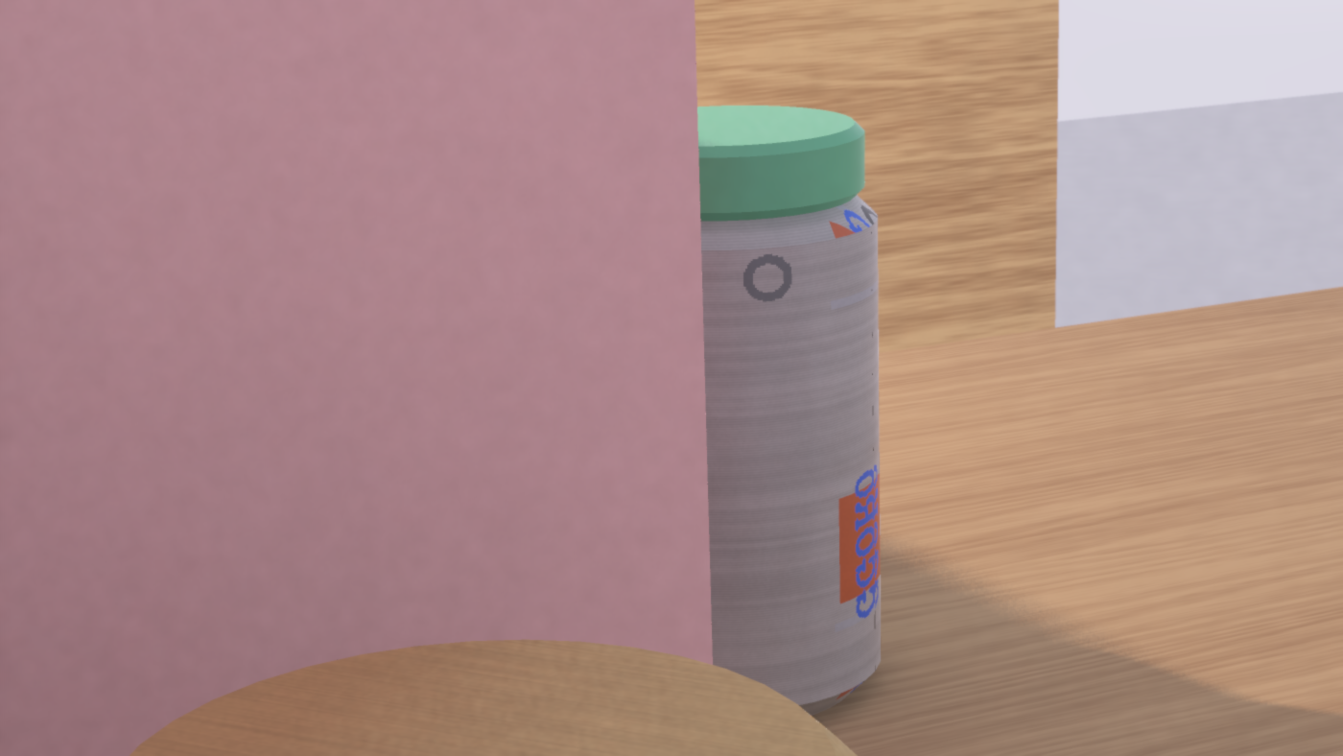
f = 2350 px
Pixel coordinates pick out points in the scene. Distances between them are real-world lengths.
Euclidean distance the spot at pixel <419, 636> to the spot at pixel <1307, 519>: 14.3 inches
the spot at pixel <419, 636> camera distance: 12.2 inches
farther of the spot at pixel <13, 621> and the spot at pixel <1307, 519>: the spot at pixel <1307, 519>
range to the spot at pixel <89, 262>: 11.0 inches
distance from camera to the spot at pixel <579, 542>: 12.6 inches
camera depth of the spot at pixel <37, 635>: 11.2 inches
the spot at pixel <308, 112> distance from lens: 11.3 inches
